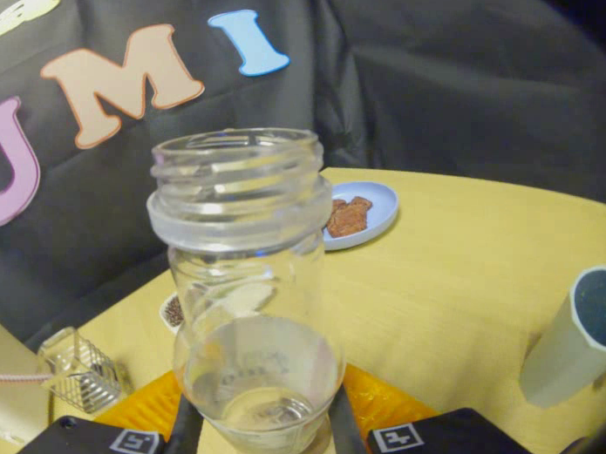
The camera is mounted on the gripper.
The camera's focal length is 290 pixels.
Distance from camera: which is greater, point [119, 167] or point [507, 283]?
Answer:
Point [119, 167]
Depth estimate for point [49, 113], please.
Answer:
374 mm
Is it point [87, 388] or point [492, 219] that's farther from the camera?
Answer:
Point [492, 219]
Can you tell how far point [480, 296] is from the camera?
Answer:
256 mm
